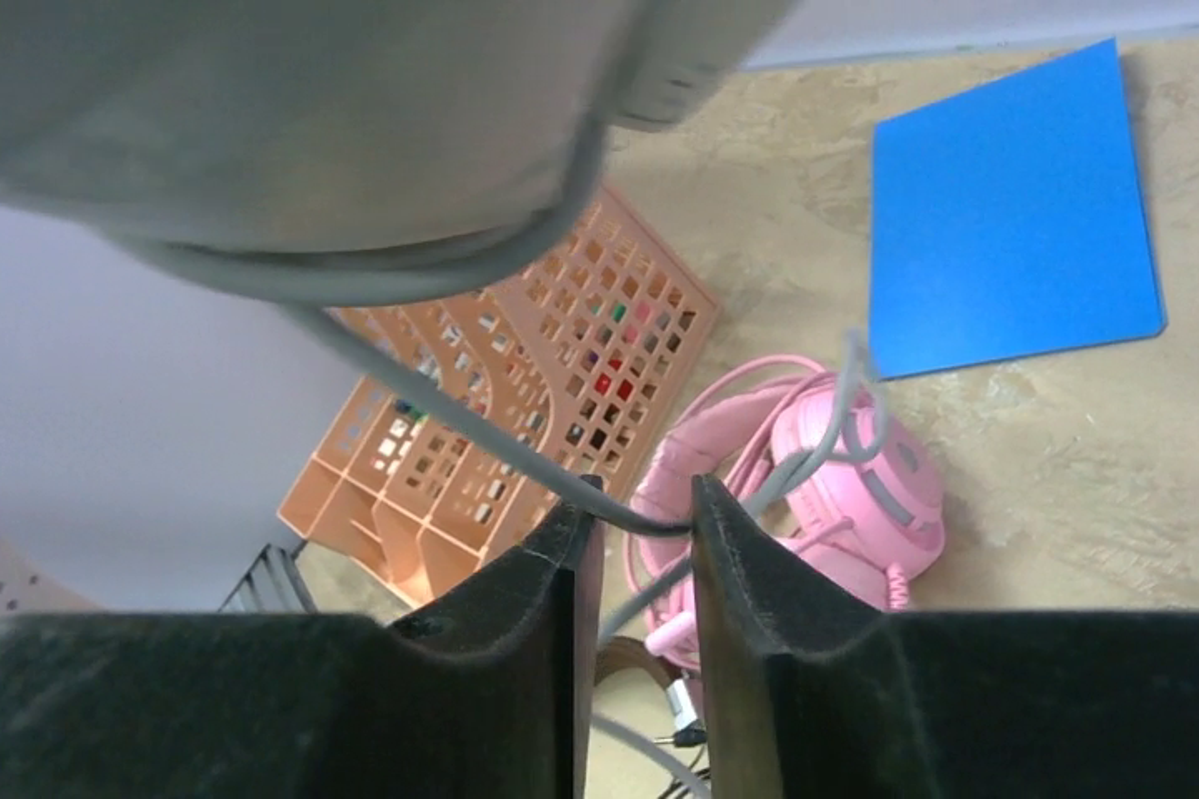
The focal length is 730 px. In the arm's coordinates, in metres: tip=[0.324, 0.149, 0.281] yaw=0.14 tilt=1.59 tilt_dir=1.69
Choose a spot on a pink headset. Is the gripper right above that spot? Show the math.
Pink headset: pixel (868, 536)
Where the gripper would land: (1013, 760)
Gap right in the picture ≈ -0.017 m
Gap up in the picture ≈ 0.081 m
Picture right, in the arm's axes = (cos(yaw), sin(yaw)) = (cos(0.14), sin(0.14)) = (0.990, 0.140)
Picture up, in the arm's axes = (-sin(yaw), cos(yaw)) = (-0.140, 0.990)
Move = gap right × picture right + gap up × picture up = -0.017 × (0.990, 0.140) + 0.081 × (-0.140, 0.990) = (-0.028, 0.078) m
Goal = tip + move = (0.324, 0.149) + (-0.028, 0.078) = (0.296, 0.227) m
Length of the move = √((-0.028)² + 0.078²) = 0.083 m
Lined up (within 0.02 m)? 0.083 ≥ 0.02, so no
